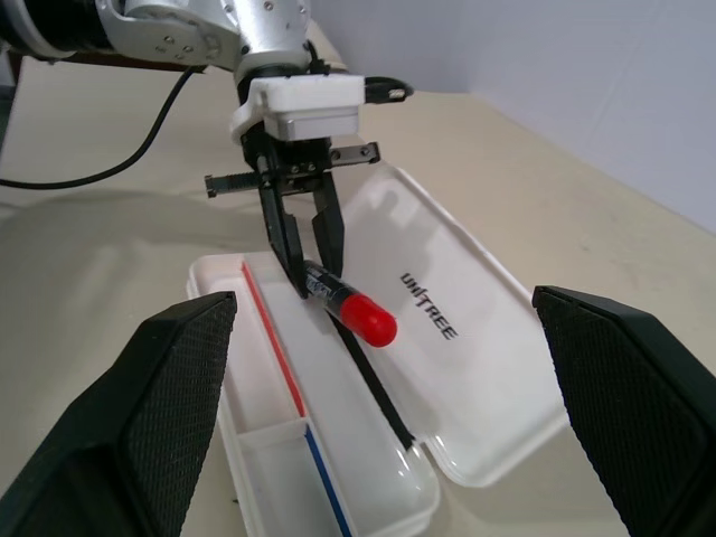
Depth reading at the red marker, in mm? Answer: ~221mm
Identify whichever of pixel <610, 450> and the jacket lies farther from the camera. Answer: Jacket not visible
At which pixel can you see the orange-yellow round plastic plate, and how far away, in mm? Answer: No orange-yellow round plastic plate visible
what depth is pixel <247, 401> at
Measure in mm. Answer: ~243mm
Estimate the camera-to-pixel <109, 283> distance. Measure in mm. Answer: ~301mm
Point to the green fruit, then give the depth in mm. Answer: Not in frame
